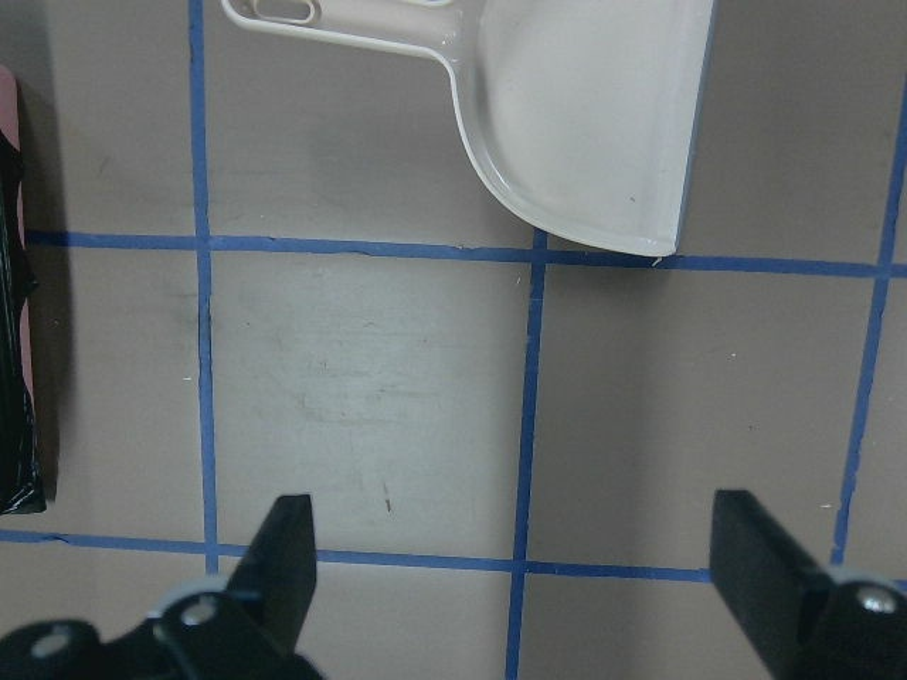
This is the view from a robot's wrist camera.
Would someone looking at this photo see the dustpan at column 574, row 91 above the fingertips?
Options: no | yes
yes
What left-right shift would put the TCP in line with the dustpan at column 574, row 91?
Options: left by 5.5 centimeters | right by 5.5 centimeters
right by 5.5 centimeters
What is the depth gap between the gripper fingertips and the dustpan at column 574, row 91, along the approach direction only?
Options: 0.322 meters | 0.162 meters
0.322 meters
